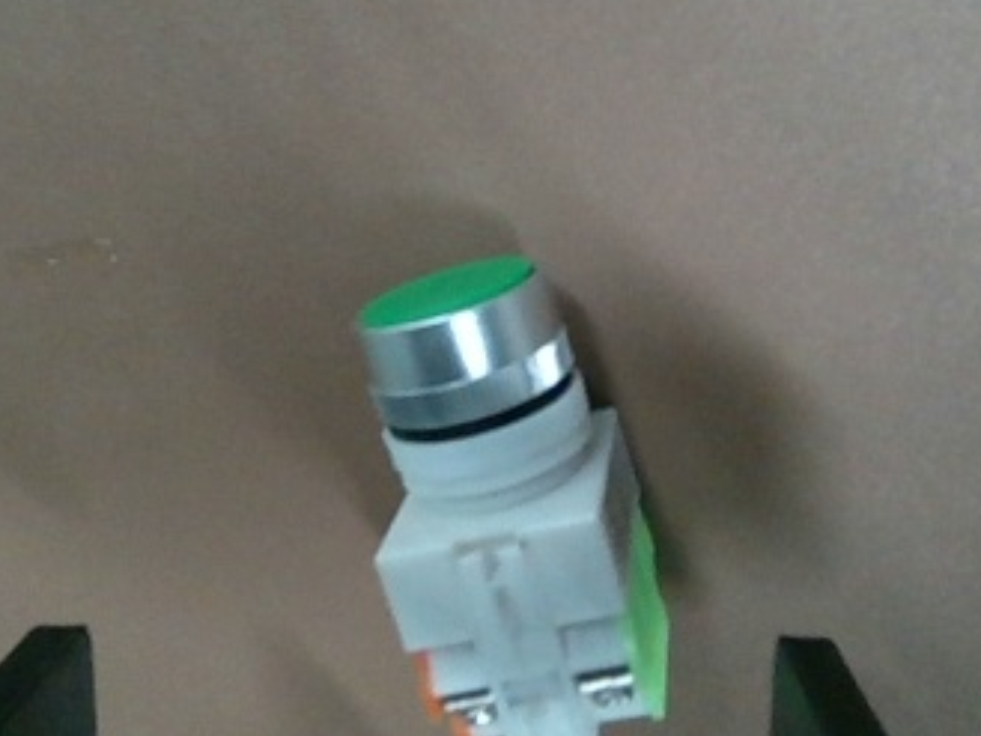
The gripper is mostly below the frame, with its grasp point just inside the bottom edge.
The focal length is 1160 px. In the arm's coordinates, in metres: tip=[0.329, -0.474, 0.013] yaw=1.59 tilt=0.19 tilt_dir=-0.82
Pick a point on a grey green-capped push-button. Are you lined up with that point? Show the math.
Grey green-capped push-button: pixel (505, 514)
Spot straight below the gripper: (461, 636)
Error right in the image ≈ 0.014 m
Error up in the image ≈ 0.037 m
Image right, in the arm's axes = (cos(yaw), sin(yaw)) = (cos(1.59), sin(1.59)) = (-0.019, 1.000)
Image up, in the arm's axes = (-sin(yaw), cos(yaw)) = (-1.000, -0.019)
Move = error right · image right + error up · image up = 0.014 · (-0.019, 1.000) + 0.037 · (-1.000, -0.019) = (-0.037, 0.013) m
New position = tip + move = (0.329, -0.474) + (-0.037, 0.013) = (0.292, -0.461) m
Distance to move = √((-0.037)² + 0.013²) = 0.039 m
Lined up (within 0.02 m)? 0.039 ≥ 0.02, so no
